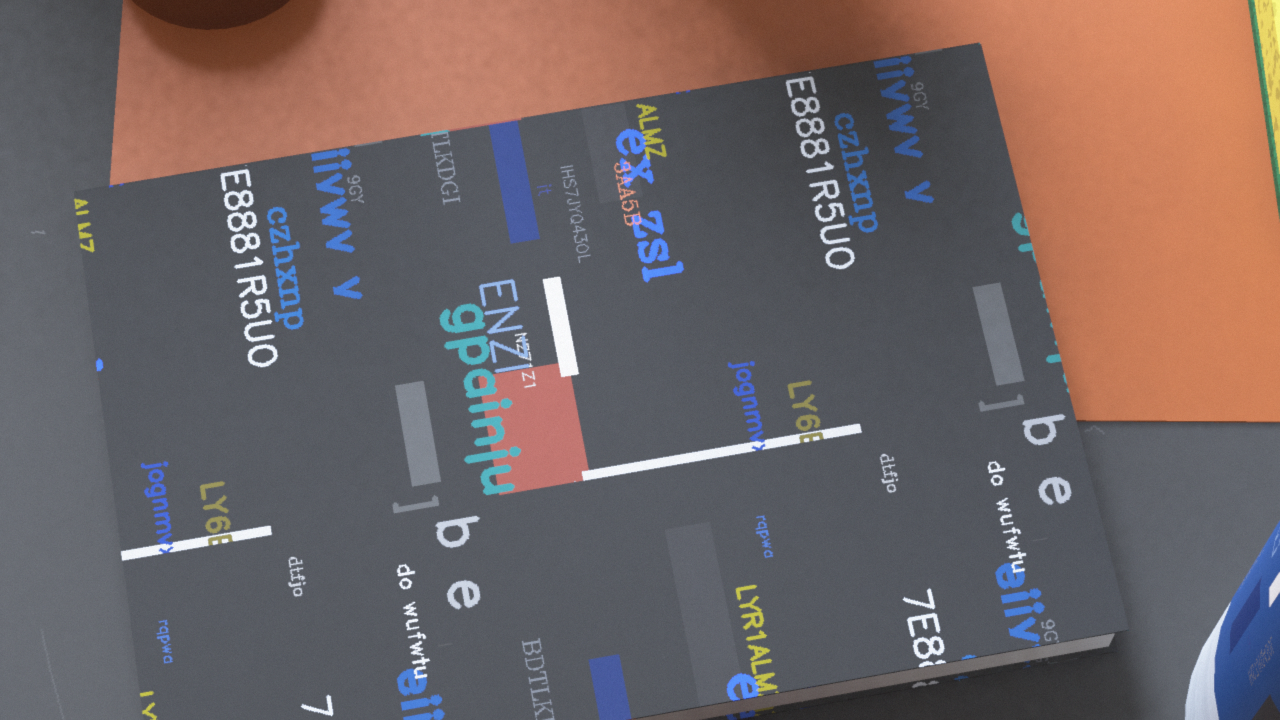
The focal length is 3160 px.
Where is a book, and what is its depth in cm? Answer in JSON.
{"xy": [598, 413], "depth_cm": 76.3}
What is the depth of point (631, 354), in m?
0.769
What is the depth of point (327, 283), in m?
0.775
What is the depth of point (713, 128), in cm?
79.2
